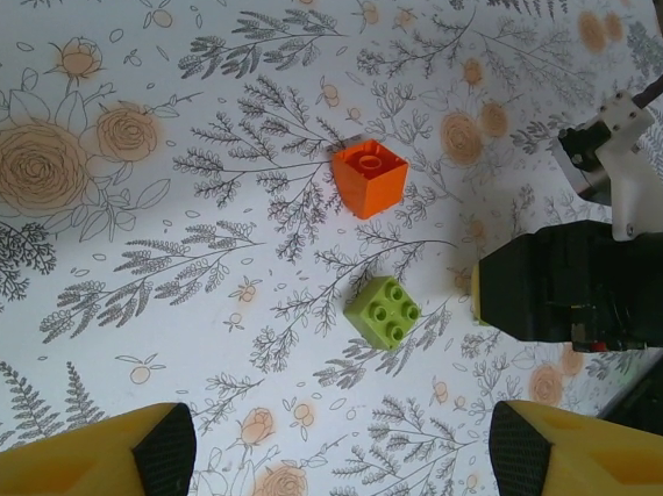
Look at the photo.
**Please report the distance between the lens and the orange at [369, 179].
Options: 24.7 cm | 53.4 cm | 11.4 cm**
24.7 cm

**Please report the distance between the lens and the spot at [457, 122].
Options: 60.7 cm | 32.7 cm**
32.7 cm

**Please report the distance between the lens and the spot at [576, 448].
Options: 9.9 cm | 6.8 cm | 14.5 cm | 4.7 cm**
6.8 cm

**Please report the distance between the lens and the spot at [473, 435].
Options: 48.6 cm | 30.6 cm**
30.6 cm

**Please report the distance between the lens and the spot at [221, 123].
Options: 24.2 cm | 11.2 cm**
24.2 cm

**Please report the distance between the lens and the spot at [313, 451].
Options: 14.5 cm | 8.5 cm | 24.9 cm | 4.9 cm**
24.9 cm

